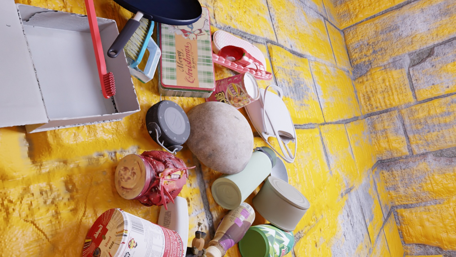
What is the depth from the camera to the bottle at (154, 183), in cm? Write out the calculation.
Edges: (116, 167), (194, 167)
True size parallel to the image plane ≈ 12.9 cm
Apparent size = 194 - 116 = 78 px
Focal length ≈ 330 px
Distance = focal length * true size / apparent size = 330 * 12.9 / 78 = 54.6 cm
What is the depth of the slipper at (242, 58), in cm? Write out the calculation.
Edges: (212, 49), (270, 73)
True size parallel to the image plane ≈ 17.9 cm
Apparent size = sqrt((270 - 212)^2 + (73 - 49)^2) = 63 px
Distance = focal length * true size / apparent size = 330 * 17.9 / 63 = 93.8 cm
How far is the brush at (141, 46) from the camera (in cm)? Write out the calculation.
Edges: (139, 20), (152, 78)
True size parallel to the image plane ≈ 11.2 cm
Apparent size = sqrt((152 - 139)^2 + (78 - 20)^2) = 59 px
Distance = focal length * true size / apparent size = 330 * 11.2 / 59 = 62.6 cm
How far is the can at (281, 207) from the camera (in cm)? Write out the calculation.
Edges: (259, 189), (301, 218)
True size parallel to the image plane ≈ 12.8 cm
Apparent size = sqrt((301 - 259)^2 + (218 - 189)^2) = 51 px
Distance = focal length * true size / apparent size = 330 * 12.8 / 51 = 82.8 cm
